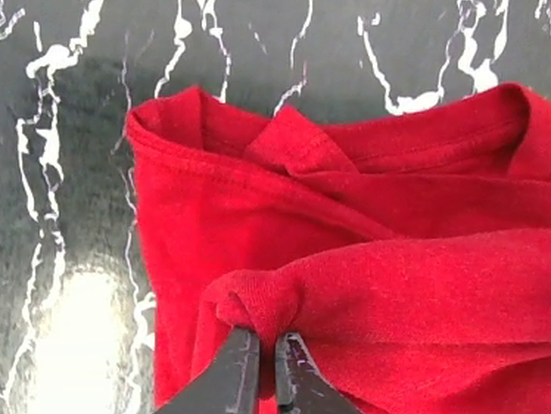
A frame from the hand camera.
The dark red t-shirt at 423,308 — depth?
~6.1 inches
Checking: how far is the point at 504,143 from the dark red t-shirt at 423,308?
~5.3 inches
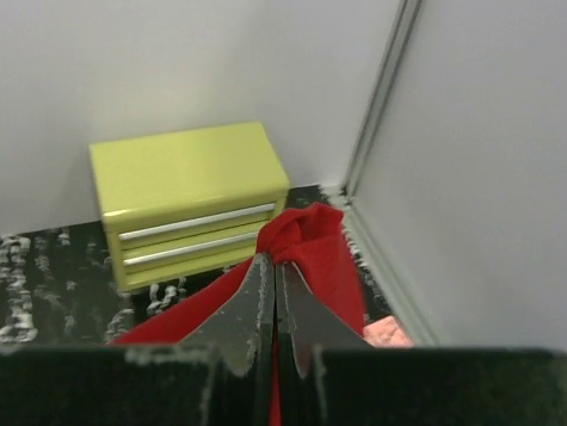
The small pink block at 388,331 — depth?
~27.6 inches
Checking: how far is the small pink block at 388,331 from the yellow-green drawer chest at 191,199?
~13.7 inches
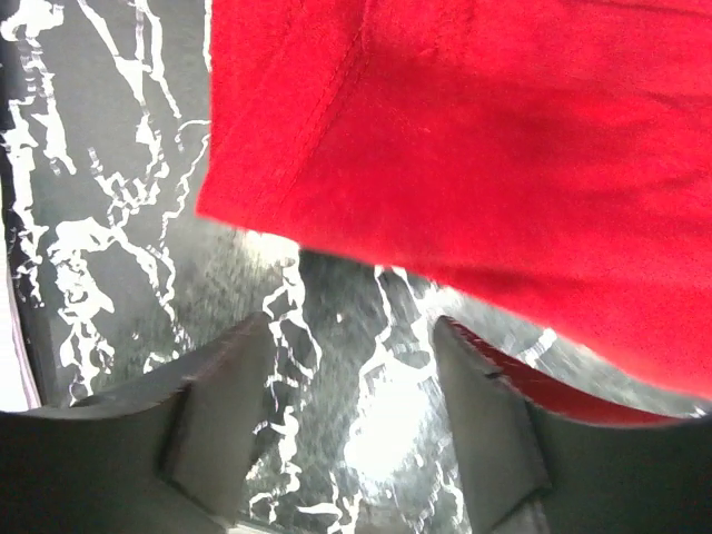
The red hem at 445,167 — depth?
~5.2 inches
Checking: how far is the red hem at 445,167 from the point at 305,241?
~2.0 inches
